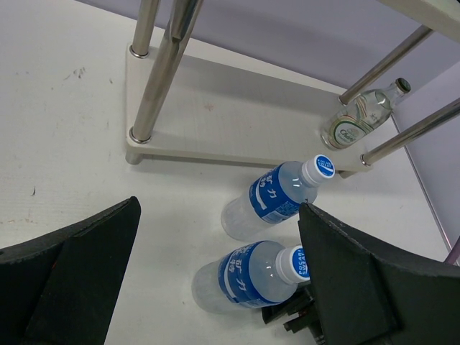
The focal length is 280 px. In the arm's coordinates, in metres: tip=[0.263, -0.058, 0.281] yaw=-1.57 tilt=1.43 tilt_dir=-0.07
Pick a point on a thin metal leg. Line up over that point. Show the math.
Thin metal leg: at (185, 10)
Spot straight below the gripper: (133, 283)
Gap right in the image ≈ -0.033 m, after correcting for the viewing angle (in raw pixels, the point is right of the landing spot)
Gap up in the image ≈ 0.167 m
Image right, in the arm's axes = (cos(yaw), sin(yaw)) = (cos(-1.57), sin(-1.57)) = (0.001, -1.000)
Image up, in the arm's axes = (-sin(yaw), cos(yaw)) = (1.000, 0.001)
Move = gap right · image right + gap up · image up = -0.033 · (0.001, -1.000) + 0.167 · (1.000, 0.001) = (0.167, 0.033) m
Goal = tip + move = (0.263, -0.058) + (0.167, 0.033) = (0.430, -0.025) m
Length of the move = √(0.167² + 0.033²) = 0.170 m
Lined up already (within 0.02 m)? 0.170 ≥ 0.02, so no
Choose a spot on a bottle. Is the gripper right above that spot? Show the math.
Bottle: at (261, 273)
Spot straight below the gripper: (133, 283)
Gap right in the image ≈ 0.090 m
Gap up in the image ≈ -0.007 m, after correcting for the viewing angle (in raw pixels, the point is above the landing spot)
Image right, in the arm's axes = (cos(yaw), sin(yaw)) = (cos(-1.57), sin(-1.57)) = (0.001, -1.000)
Image up, in the arm's axes = (-sin(yaw), cos(yaw)) = (1.000, 0.001)
Move = gap right · image right + gap up · image up = 0.090 · (0.001, -1.000) + (-0.007) · (1.000, 0.001) = (-0.007, -0.090) m
Goal = tip + move = (0.263, -0.058) + (-0.007, -0.090) = (0.256, -0.148) m
Length of the move = √((-0.007)² + (-0.090)²) = 0.090 m
Lined up (within 0.02 m)? 0.090 ≥ 0.02, so no
